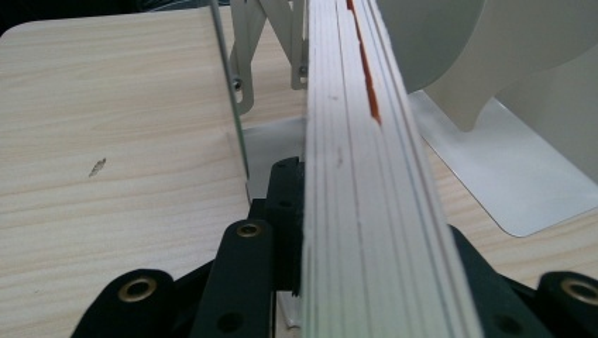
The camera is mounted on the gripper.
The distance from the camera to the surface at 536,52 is 149 millimetres.
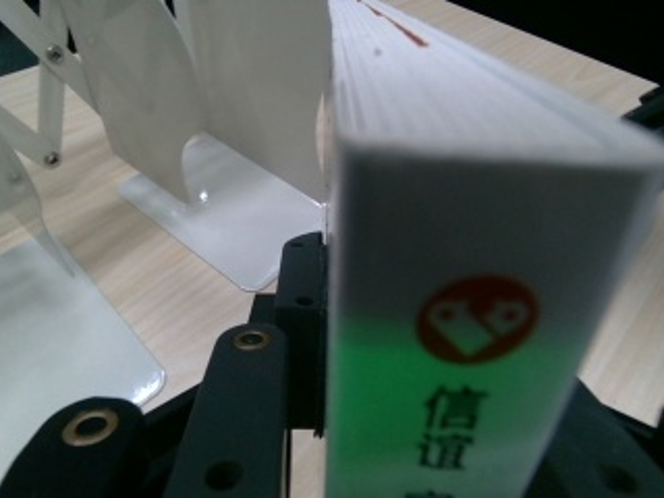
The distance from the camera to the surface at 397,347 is 48 millimetres.
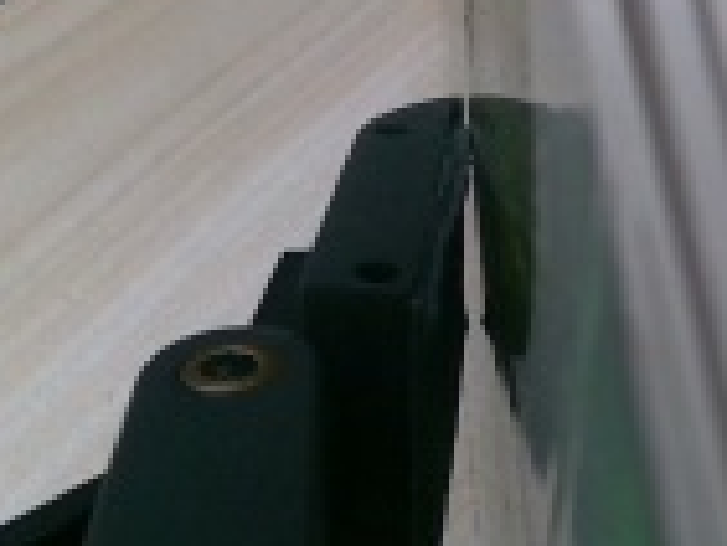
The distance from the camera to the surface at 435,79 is 197 millimetres.
